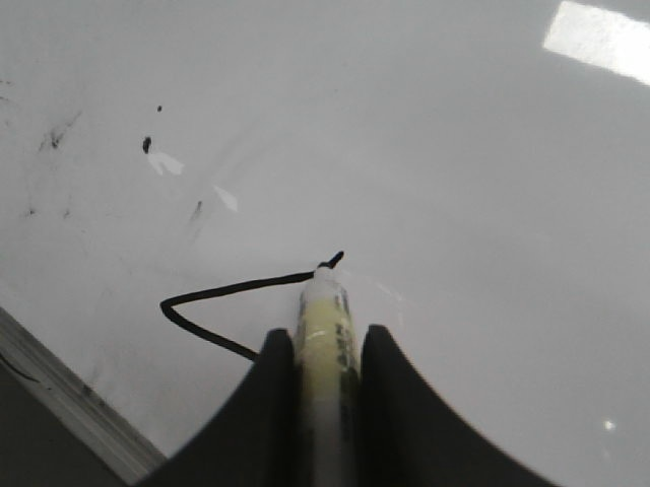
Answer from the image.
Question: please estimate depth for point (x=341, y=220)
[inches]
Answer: 7.3in

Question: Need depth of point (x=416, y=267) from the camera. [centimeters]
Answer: 17.6cm

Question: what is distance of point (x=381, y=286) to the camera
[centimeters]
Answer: 17.9cm

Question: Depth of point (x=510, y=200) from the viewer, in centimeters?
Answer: 16.7cm

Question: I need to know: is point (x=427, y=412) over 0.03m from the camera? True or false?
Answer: True

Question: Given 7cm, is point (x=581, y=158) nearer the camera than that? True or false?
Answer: False

